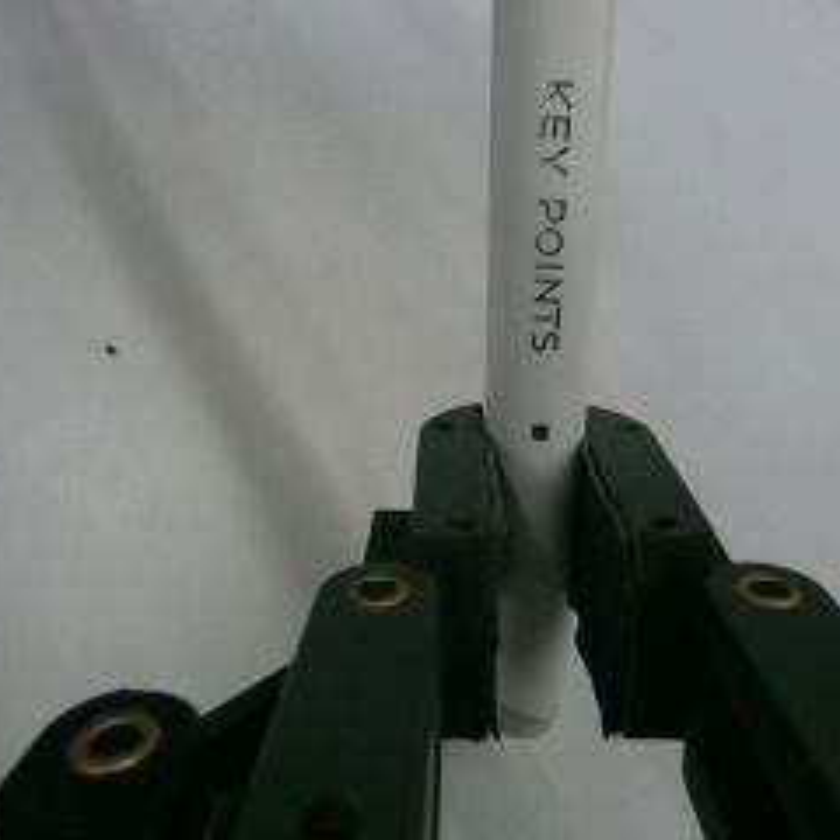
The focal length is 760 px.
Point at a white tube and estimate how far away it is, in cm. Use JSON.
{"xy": [554, 285], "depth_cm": 7.3}
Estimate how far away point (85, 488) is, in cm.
12.5
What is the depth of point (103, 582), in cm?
11.8
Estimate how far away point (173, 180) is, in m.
0.170
